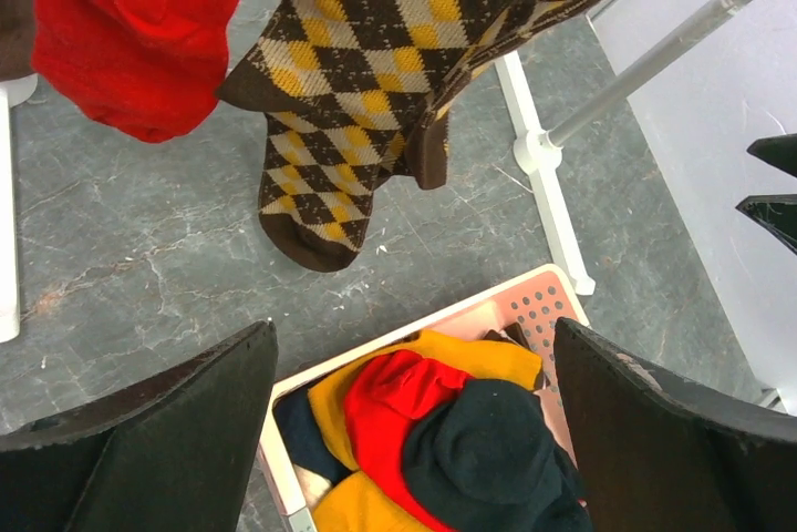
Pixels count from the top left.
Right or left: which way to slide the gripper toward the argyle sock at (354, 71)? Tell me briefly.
My answer: left.
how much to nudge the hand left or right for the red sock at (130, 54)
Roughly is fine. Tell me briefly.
About 128mm to the left.
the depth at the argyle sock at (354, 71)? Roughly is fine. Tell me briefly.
219mm from the camera.
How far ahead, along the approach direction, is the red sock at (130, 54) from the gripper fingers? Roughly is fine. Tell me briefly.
130mm.
